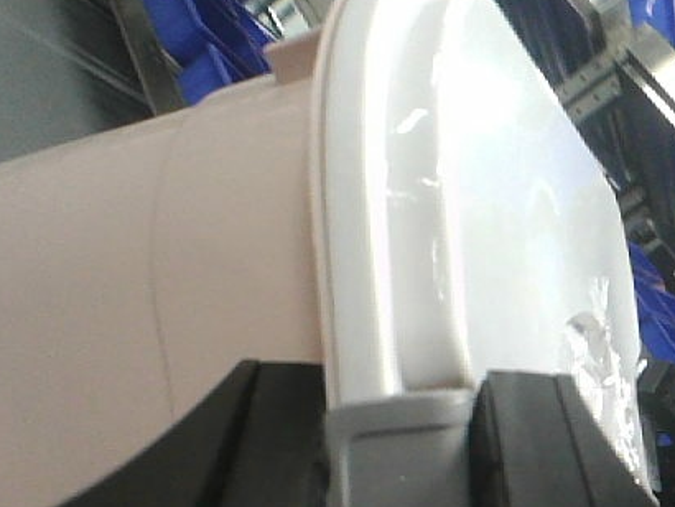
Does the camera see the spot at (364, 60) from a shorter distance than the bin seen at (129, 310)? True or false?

true

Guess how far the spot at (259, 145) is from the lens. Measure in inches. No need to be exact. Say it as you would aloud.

six inches

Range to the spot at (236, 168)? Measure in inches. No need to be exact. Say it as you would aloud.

six inches

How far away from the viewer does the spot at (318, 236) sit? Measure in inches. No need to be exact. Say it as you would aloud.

five inches

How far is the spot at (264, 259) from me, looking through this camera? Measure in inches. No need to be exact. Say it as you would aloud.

six inches

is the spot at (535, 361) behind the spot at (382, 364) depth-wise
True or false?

true

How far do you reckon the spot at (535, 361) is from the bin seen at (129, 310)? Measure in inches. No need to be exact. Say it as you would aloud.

three inches

